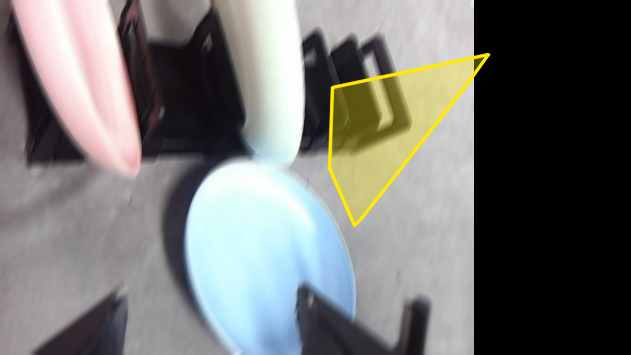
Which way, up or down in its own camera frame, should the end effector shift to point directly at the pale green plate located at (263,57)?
up

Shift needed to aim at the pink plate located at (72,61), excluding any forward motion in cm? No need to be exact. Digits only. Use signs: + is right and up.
(-7, +6)

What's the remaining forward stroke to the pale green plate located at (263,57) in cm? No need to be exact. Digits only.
20

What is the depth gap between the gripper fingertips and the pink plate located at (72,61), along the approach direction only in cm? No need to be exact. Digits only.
12

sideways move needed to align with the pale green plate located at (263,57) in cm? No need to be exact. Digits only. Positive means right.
+3

